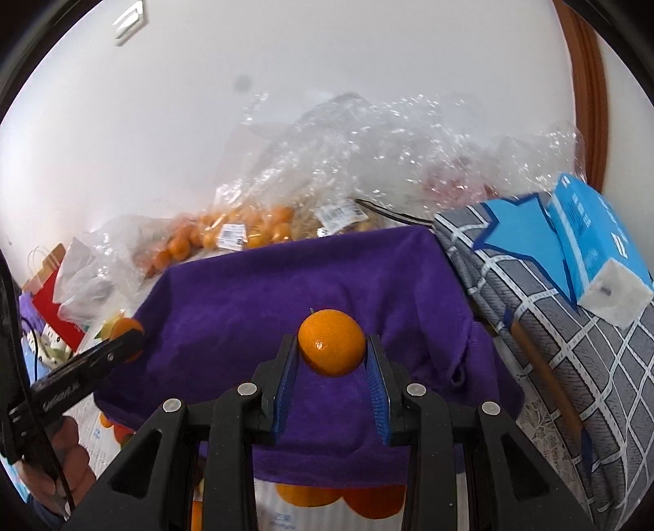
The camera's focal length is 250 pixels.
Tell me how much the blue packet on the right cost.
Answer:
I can't tell from the photo what the blue packet cost.
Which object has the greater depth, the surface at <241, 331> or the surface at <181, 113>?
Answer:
the surface at <181, 113>
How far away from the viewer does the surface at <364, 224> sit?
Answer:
28.1 cm
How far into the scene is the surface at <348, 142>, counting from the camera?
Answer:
31.3 cm
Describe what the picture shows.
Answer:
A black gripper reaches towards a small orange fruit on a purple cloth, with plastic bags of orange fruit behind it, a grey patterned fabric and a blue packet on the right, and part of a hand at the lower left.
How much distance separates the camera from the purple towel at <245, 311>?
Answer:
24.7 cm
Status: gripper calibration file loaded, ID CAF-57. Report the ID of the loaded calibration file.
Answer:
The loaded calibration file's ID is CAF-57.
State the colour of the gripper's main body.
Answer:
The gripper's main body is black.
